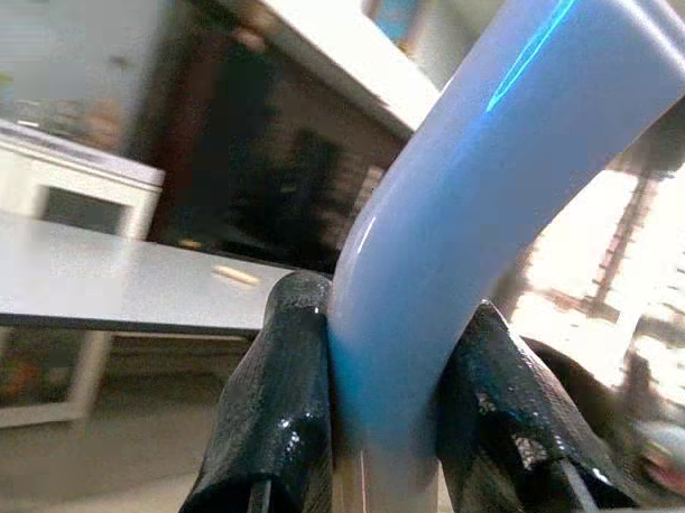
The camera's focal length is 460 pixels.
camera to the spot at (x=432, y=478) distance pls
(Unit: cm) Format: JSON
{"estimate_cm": 7.8}
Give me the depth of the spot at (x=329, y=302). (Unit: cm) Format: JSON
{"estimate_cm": 7.6}
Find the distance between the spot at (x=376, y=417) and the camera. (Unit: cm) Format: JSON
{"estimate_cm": 6.9}
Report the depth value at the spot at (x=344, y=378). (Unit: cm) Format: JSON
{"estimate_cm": 7.0}
